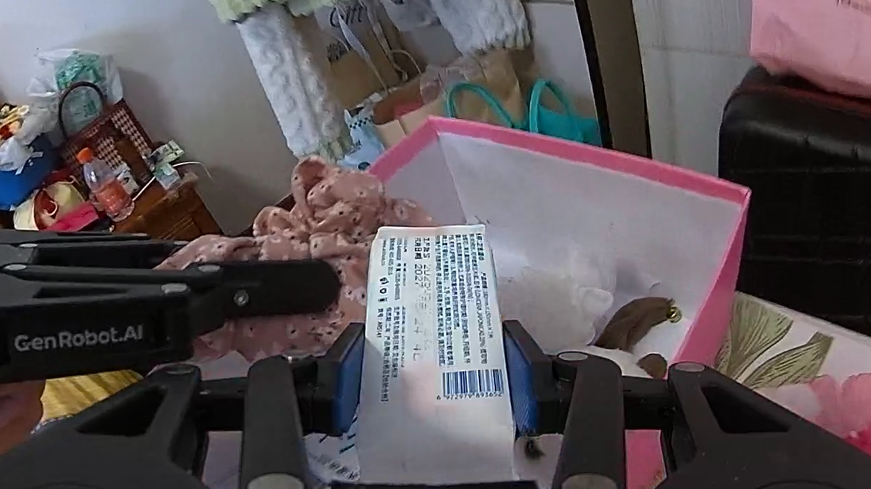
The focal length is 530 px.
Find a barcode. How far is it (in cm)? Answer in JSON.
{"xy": [460, 384], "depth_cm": 12.3}
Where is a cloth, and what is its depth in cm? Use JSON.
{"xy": [341, 207], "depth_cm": 19.1}
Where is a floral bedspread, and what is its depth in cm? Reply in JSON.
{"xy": [792, 349], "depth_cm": 24.5}
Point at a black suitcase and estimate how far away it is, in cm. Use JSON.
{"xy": [844, 178], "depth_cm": 52.9}
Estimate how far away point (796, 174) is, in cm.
58.4
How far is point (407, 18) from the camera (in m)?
1.319
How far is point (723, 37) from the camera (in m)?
0.746
